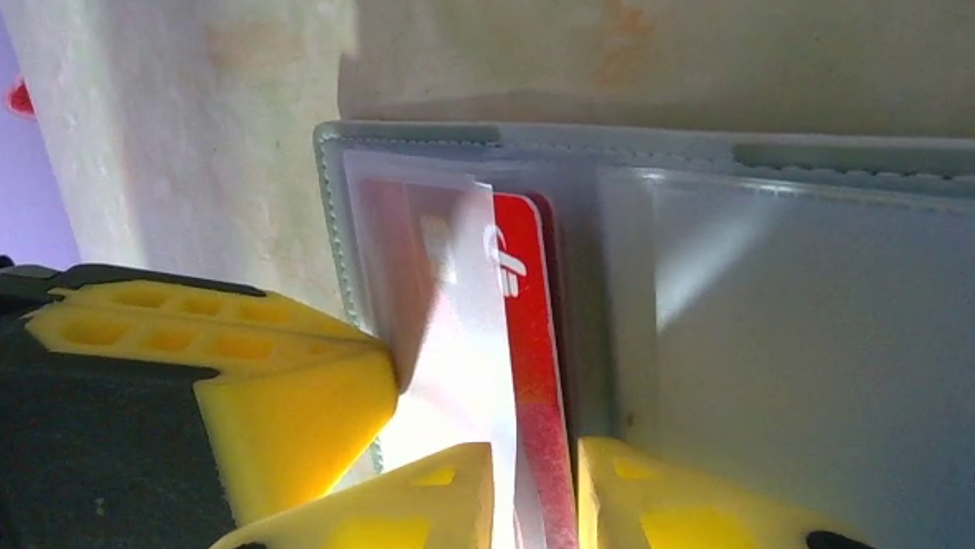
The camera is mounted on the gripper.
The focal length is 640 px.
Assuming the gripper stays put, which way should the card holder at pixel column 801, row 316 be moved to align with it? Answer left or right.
left
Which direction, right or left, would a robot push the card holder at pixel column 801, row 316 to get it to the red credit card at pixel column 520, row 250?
left
